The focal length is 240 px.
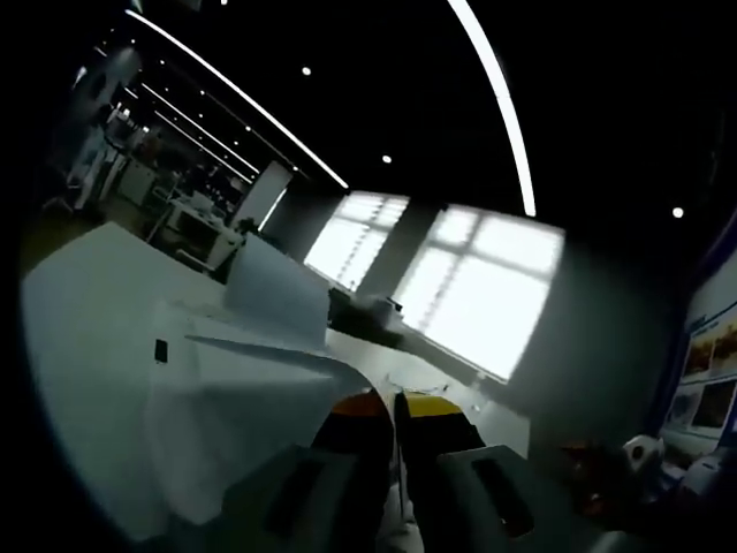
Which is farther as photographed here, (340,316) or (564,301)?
(340,316)

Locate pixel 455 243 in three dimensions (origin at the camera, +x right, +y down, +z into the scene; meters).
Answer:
(0.817, -0.431, 2.993)

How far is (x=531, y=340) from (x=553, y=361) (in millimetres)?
321

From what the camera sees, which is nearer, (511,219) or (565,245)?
(565,245)

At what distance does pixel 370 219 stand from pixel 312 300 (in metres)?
3.78

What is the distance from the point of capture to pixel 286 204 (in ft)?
19.86

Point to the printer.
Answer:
[248,398]

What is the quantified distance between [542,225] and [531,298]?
93.2cm

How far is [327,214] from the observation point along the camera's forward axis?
4.94 metres

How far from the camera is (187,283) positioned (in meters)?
0.58

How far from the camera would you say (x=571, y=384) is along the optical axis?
1.62 m

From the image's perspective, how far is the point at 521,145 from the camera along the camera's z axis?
4.806ft

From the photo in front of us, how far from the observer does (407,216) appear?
366.1 cm

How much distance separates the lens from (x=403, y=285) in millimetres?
3159

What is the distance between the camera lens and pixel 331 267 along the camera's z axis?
410.1cm

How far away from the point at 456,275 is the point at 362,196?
8.679 feet

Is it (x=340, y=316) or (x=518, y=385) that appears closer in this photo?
(x=518, y=385)

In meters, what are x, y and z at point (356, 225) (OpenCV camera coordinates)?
(-0.613, -0.927, 4.211)
